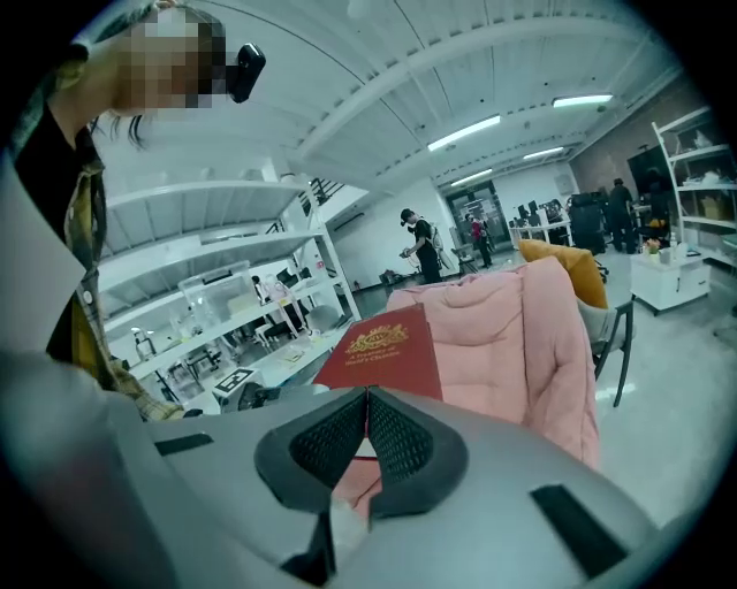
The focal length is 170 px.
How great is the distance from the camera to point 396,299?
72.7 centimetres

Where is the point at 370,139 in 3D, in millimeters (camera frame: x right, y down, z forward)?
(25, -2501, 2180)

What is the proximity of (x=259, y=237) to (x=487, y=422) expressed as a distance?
1.263 m

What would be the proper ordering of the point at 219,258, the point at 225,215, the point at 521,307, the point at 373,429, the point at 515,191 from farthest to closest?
the point at 515,191, the point at 225,215, the point at 219,258, the point at 521,307, the point at 373,429

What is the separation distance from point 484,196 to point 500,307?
5803 millimetres

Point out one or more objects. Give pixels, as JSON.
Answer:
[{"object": "cover", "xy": [386, 350]}]

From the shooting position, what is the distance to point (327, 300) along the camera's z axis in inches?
71.14

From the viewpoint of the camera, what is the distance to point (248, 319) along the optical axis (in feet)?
2.796

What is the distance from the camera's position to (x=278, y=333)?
2.101m

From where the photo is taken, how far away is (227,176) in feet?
6.699

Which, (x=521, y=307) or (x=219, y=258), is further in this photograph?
(x=219, y=258)

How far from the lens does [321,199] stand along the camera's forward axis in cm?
440.9

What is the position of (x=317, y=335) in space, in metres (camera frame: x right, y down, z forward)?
(-0.416, 0.301, 1.360)

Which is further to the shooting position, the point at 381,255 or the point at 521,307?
the point at 381,255

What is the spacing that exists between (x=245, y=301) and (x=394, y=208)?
4.656 meters

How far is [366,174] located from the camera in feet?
10.567

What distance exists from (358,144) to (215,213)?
2.395 m

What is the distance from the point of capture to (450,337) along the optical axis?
584 mm
